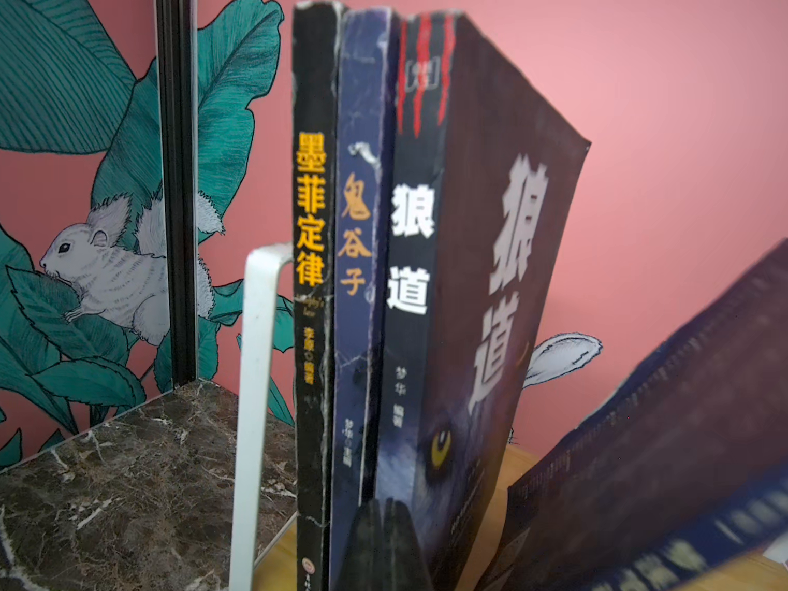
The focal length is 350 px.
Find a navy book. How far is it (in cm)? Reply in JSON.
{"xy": [369, 40], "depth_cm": 7.9}
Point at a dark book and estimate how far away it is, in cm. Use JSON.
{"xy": [491, 154], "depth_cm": 9.9}
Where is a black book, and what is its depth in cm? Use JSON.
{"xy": [311, 443], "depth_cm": 11.7}
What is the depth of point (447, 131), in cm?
7.7
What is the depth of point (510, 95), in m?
0.099
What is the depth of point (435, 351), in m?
0.096
